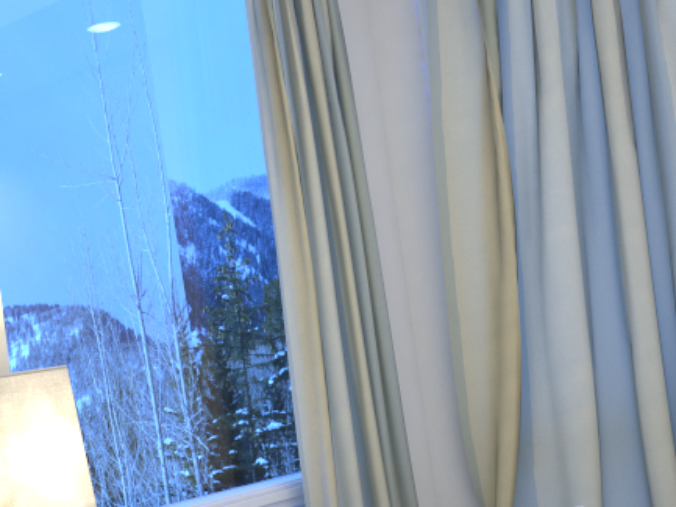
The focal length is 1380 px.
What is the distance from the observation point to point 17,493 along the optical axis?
2.53m

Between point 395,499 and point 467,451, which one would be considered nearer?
point 395,499

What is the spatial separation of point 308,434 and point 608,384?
95cm

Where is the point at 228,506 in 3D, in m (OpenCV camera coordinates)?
(-0.27, 0.63, 3.43)

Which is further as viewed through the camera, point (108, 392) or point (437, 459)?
point (437, 459)

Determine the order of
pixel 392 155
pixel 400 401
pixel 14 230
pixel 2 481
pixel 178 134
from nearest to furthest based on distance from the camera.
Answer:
pixel 2 481 < pixel 14 230 < pixel 178 134 < pixel 400 401 < pixel 392 155

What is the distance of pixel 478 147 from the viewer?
402cm

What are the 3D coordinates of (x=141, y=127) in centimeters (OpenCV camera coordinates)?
(-49, -31, 350)

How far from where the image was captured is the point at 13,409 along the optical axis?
2.56m

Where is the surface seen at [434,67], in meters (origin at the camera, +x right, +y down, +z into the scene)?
(0.27, -0.52, 4.03)

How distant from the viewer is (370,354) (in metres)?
3.77

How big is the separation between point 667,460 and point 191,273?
4.78 feet

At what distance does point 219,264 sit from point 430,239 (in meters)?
0.74

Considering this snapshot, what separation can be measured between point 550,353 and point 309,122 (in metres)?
0.96

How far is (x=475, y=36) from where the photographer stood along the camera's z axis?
405cm

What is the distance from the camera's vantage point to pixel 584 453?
393 centimetres

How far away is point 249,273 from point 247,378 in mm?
282

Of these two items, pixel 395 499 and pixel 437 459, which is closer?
pixel 395 499

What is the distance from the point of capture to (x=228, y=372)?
3.60 metres

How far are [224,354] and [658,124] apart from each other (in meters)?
1.40

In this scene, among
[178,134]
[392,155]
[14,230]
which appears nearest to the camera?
[14,230]

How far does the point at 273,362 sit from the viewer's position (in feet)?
12.2

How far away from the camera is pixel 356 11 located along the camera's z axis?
160 inches
